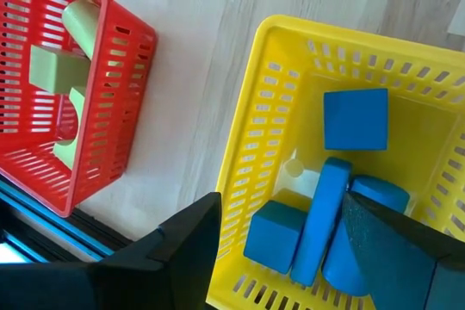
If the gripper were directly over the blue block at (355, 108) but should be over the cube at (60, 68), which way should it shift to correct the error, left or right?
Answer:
left
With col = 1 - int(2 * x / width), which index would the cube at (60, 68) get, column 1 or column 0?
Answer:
column 1
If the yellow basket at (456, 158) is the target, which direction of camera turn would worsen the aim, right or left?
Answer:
left
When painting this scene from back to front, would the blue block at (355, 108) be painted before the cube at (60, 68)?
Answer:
no
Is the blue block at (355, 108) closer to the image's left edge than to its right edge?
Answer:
no
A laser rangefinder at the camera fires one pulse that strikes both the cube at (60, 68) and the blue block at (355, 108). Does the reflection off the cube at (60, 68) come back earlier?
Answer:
no
